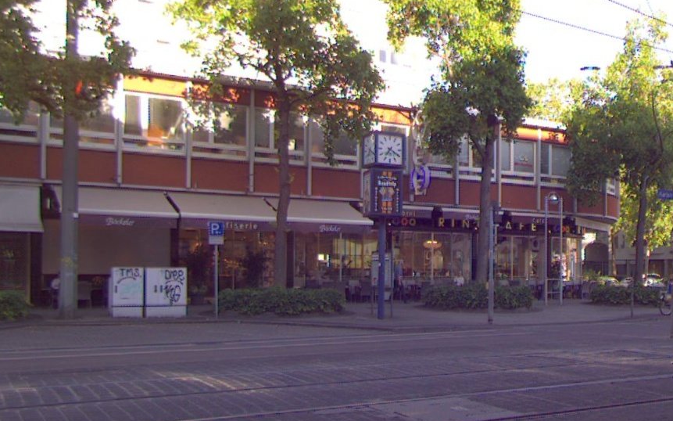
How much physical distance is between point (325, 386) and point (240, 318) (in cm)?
1451

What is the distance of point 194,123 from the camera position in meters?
34.8

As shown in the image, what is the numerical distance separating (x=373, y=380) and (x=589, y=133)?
990 inches

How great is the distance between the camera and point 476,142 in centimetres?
2877

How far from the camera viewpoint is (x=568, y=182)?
32.0 metres

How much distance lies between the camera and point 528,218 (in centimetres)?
3687

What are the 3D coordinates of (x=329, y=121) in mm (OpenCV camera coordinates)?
(-141, -2917, 27071)

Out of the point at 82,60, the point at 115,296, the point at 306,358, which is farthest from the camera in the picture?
the point at 115,296

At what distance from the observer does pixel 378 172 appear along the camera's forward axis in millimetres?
23088

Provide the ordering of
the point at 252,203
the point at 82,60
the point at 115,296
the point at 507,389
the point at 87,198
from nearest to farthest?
the point at 507,389, the point at 82,60, the point at 115,296, the point at 87,198, the point at 252,203

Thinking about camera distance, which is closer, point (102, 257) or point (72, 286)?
point (72, 286)

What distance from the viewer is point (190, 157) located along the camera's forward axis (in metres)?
28.7

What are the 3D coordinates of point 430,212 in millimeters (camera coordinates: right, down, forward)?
(4302, 81, 34788)

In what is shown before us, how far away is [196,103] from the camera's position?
2911cm

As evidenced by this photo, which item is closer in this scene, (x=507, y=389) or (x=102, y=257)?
(x=507, y=389)

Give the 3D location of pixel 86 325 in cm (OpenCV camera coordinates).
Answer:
(-617, 282, 2066)

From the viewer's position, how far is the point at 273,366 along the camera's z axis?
1060 centimetres

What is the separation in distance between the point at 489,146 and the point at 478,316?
13.2 m

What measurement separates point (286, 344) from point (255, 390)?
6516mm

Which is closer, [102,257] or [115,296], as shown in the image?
[115,296]

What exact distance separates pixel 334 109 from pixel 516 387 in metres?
18.5

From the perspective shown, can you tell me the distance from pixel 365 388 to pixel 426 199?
2483 centimetres

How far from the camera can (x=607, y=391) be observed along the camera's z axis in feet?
26.0
